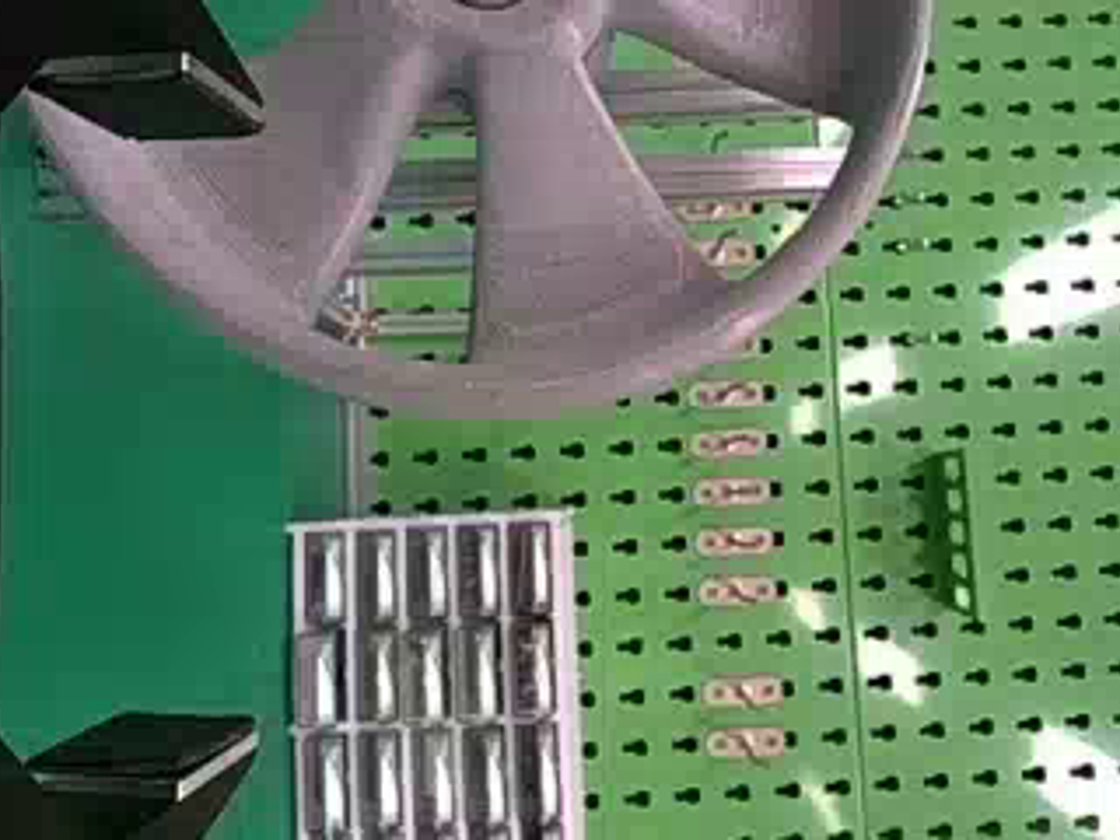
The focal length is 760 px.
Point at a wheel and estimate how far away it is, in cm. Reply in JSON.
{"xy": [607, 306], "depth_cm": 25.1}
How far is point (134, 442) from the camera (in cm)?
43.2
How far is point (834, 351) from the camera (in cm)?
78.4
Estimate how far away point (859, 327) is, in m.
0.79
